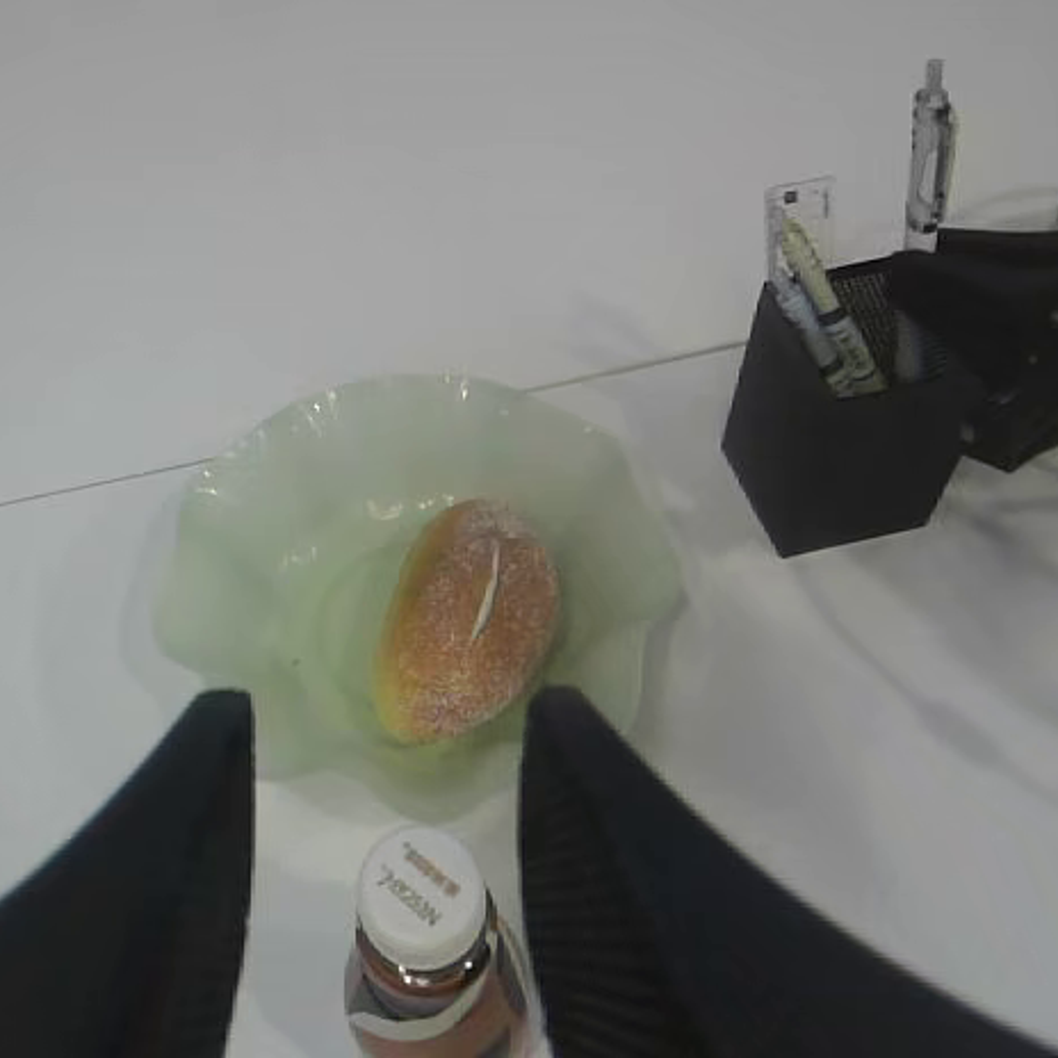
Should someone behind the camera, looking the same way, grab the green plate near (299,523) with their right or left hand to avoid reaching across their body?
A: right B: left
B
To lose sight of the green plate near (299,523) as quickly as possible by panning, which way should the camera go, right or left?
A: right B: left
A
